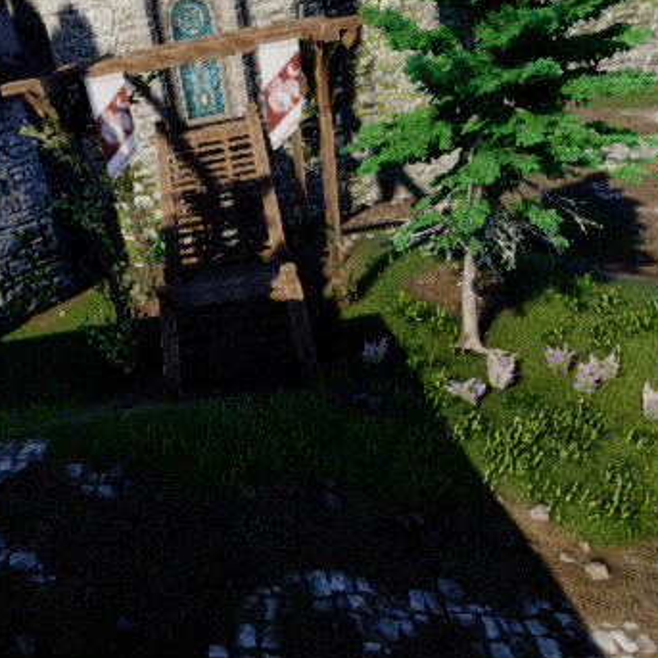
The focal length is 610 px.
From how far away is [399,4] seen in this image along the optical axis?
86.0 feet

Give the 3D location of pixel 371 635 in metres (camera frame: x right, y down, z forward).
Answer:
(0.50, 3.85, 7.49)

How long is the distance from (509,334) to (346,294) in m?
4.03

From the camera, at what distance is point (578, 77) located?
43.3 feet

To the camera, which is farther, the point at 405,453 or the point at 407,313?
the point at 407,313

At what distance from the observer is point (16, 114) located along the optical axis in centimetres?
2066

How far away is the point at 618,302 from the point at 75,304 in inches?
690

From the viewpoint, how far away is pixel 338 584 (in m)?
8.04

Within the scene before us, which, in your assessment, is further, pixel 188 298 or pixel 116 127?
pixel 188 298

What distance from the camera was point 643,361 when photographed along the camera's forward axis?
13965mm

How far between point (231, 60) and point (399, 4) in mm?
7916

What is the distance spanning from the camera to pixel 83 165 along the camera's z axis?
13860 millimetres

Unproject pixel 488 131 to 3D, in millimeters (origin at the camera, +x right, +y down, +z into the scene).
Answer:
(2693, -3440, 12104)

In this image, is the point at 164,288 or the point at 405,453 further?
the point at 164,288

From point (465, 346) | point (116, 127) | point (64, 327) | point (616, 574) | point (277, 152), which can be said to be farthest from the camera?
point (277, 152)

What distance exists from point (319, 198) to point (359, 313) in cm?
1084

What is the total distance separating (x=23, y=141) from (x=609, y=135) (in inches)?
707

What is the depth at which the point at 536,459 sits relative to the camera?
431 inches

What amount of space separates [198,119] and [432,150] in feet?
39.9

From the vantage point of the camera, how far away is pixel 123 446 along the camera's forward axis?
9.45 m

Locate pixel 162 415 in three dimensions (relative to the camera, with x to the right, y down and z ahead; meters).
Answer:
(-3.07, 1.59, 10.73)

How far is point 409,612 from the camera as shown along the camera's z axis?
797 cm

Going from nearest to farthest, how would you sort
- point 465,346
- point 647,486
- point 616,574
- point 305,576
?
point 305,576 → point 616,574 → point 647,486 → point 465,346
